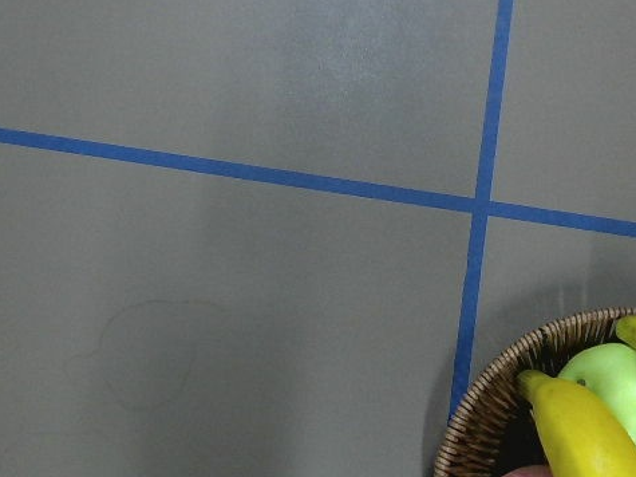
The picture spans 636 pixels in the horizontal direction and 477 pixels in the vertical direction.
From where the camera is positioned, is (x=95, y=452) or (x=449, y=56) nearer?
(x=95, y=452)

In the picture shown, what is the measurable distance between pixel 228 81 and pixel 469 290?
0.699 ft

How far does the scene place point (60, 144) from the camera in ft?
1.35

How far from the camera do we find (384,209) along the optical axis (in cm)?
40.9

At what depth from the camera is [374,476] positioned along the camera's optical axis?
0.38m

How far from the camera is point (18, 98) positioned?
0.42m

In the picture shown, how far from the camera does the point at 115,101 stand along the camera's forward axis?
416mm

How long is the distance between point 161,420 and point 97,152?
181 millimetres

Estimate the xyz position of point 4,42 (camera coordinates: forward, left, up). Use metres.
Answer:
(0.421, 0.219, 0.137)

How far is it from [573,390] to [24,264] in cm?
33.7

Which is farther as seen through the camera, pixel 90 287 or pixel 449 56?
pixel 449 56

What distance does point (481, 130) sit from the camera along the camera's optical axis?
41.8 cm

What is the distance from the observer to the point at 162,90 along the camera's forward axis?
41.8 cm

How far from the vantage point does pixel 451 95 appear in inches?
16.56

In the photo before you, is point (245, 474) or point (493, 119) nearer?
point (245, 474)

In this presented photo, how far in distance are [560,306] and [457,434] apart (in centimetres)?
11.5

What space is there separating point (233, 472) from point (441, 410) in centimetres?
13.5

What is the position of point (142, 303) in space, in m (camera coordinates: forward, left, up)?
(0.398, 0.114, -0.042)

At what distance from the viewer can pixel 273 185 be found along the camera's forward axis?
1.345 ft

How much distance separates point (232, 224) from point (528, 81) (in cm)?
22.3

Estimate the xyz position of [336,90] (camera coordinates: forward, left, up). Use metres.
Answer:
(0.420, -0.013, 0.101)
